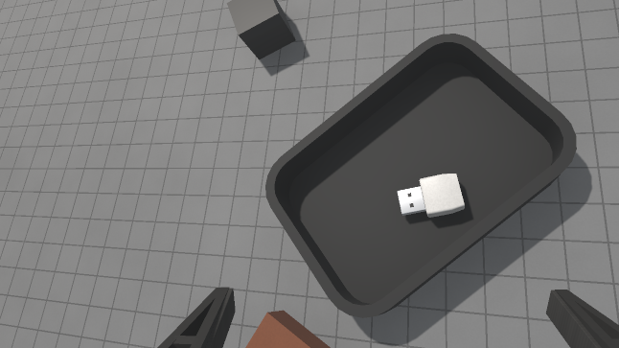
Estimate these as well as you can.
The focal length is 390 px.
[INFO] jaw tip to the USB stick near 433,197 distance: 7.1 centimeters.
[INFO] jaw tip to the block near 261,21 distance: 17.7 centimeters.
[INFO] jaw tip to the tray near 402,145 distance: 9.9 centimeters.
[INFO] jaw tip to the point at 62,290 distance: 22.7 centimeters.
